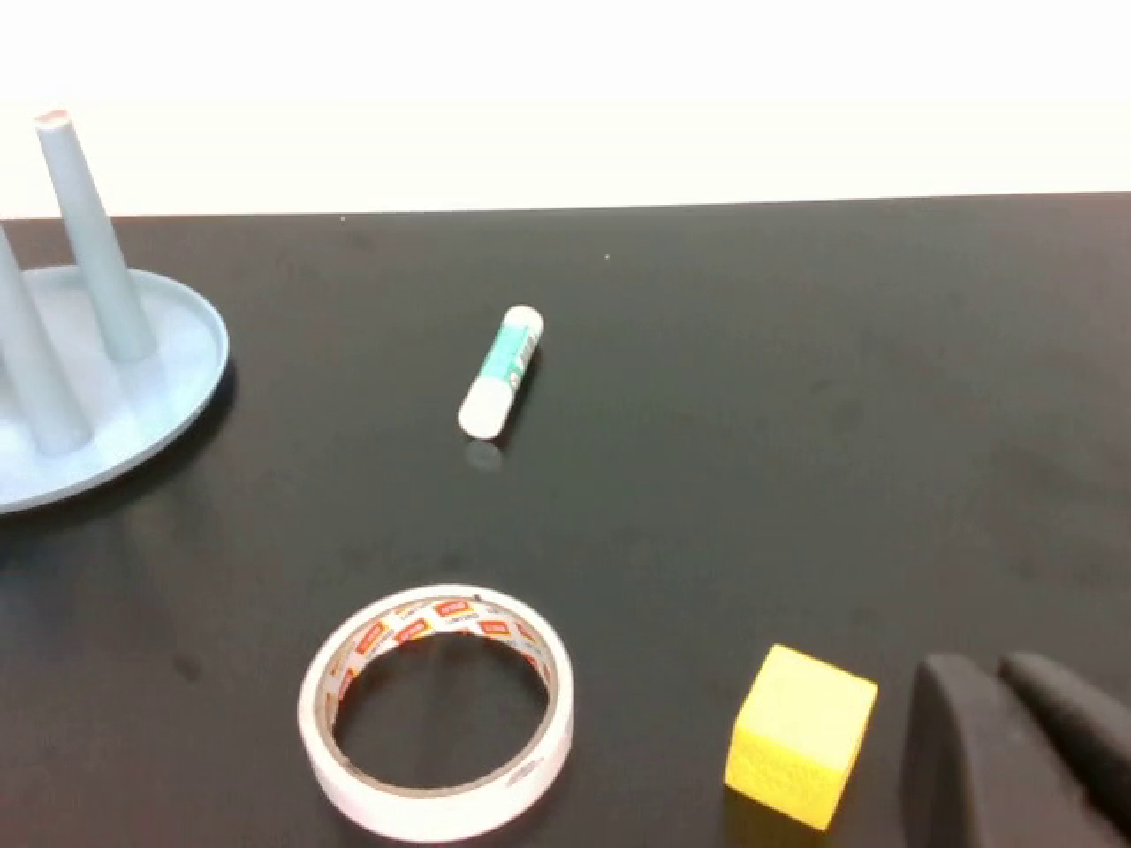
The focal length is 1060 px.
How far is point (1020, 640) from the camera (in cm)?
41.7
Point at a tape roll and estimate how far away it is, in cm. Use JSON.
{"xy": [472, 808], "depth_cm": 34.6}
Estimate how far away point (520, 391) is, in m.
0.537
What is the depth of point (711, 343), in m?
0.566
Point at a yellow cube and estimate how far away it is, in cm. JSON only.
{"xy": [803, 719], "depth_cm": 34.1}
